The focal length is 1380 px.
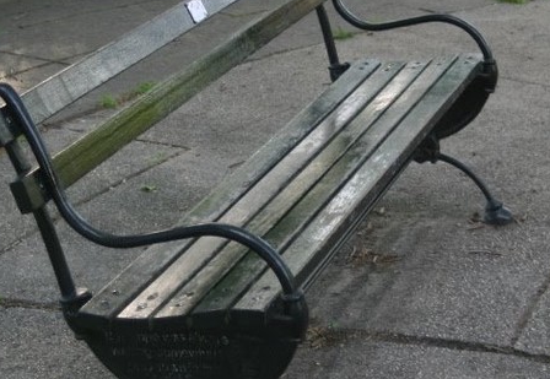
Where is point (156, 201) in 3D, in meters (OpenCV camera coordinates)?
(-0.46, 0.05, 5.37)

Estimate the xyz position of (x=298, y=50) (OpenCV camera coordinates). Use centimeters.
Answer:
(13, -73, 727)

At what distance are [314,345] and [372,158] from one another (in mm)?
604

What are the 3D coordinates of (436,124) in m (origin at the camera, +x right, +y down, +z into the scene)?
(0.57, -0.23, 4.86)

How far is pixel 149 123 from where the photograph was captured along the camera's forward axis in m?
3.91

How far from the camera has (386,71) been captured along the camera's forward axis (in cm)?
531

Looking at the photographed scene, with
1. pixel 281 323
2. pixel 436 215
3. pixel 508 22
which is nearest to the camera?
pixel 281 323

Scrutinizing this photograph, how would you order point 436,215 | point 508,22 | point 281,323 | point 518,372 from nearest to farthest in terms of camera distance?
point 281,323 < point 518,372 < point 436,215 < point 508,22

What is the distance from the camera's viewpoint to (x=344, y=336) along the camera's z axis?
168 inches

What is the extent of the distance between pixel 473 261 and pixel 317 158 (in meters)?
0.75

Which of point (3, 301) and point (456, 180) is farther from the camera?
point (456, 180)

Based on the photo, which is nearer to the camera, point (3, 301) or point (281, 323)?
point (281, 323)

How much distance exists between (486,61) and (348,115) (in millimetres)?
606

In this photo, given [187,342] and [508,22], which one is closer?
[187,342]

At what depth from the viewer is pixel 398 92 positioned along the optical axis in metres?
4.96

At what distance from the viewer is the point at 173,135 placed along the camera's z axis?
20.1ft

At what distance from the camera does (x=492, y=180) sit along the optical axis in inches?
214

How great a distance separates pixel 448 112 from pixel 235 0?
1074mm

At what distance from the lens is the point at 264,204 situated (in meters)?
4.04

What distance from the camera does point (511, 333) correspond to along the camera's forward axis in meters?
4.23

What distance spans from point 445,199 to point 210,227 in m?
2.31

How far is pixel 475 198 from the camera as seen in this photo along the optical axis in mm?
5300

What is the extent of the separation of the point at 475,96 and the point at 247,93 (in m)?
1.69
